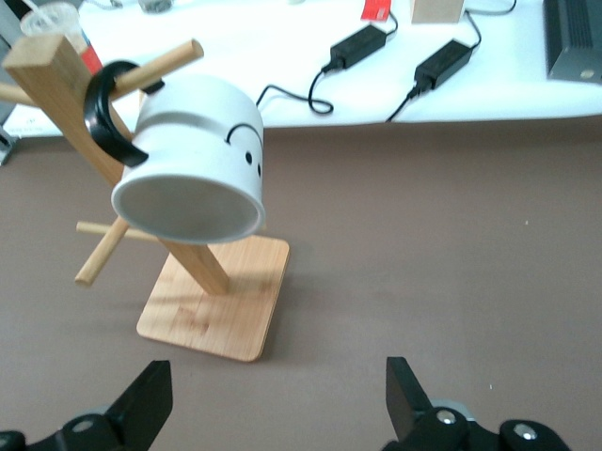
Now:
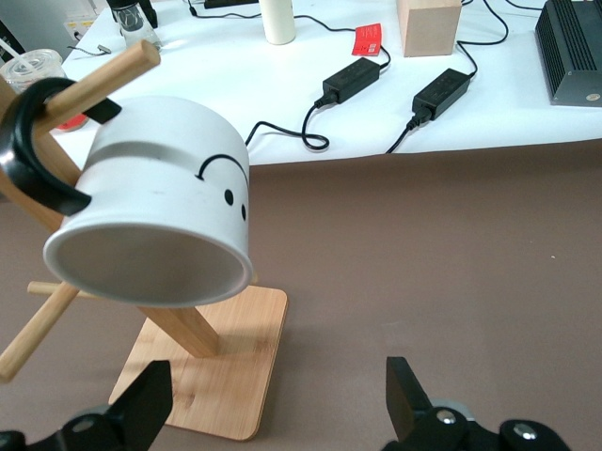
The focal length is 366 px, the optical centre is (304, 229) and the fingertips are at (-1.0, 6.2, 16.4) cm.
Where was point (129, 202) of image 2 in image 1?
[177, 159]
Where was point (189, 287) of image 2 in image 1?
[213, 227]
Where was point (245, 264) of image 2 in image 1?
[259, 210]
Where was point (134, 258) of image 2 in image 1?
[172, 203]
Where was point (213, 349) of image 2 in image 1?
[225, 288]
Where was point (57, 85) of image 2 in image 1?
[123, 67]
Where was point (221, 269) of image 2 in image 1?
[240, 214]
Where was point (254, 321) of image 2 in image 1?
[260, 267]
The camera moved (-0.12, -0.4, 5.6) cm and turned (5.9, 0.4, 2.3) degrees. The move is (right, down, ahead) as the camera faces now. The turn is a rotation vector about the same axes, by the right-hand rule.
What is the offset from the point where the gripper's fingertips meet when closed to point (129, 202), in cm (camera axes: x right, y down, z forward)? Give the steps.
In image 1: (177, 159)
Lens distortion: small
Without the rotation = (177, 159) rotated by (-5.9, -0.4, -2.3) degrees = (174, 202)
Shift in x = 174 − 129 = 45 px
Pixels from centre = 174 − 304 = -130 px
Depth = (focal length × move right − pixels from centre × move ahead) / shift = (366 × (-0.12) − (-130) × 5.6) / 45 = (-43.92 − (-728)) / 45 = 684.08 / 45 = 15.2 cm
Right of the camera = (x − centre x) × depth / focal length = (129 − 304) × 15.2 / 366 = -7.3 cm
Down from the camera = (y − centre y) × depth / focal length = (202 − 229) × 15.2 / 366 = -1.1 cm
Offset = (right, down, depth) − fingertips = (-7.3, -1.1, 15.2) − (-1.0, 6.2, 16.4) = (-6.3, -7.3, -1.2) cm
Between the fingers? no
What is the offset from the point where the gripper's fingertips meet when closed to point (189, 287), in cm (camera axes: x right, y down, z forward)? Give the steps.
In image 1: (213, 227)
Lens distortion: small
Without the rotation = (213, 227) rotated by (-5.9, -0.4, -2.3) degrees = (211, 269)
Shift in x = 211 − 189 = 22 px
Pixels from centre = 211 − 304 = -93 px
Depth = (focal length × move right − pixels from centre × move ahead) / shift = (366 × (-0.12) − (-93) × 5.6) / 22 = (-43.92 − (-520.8)) / 22 = 476.88 / 22 = 21.7 cm
Right of the camera = (x − centre x) × depth / focal length = (189 − 304) × 21.7 / 366 = -6.8 cm
Down from the camera = (y − centre y) × depth / focal length = (287 − 229) × 21.7 / 366 = 3.4 cm
Offset = (right, down, depth) − fingertips = (-6.8, 3.4, 21.7) − (-1.0, 6.2, 16.4) = (-5.8, -2.8, 5.3) cm
Between the fingers? no
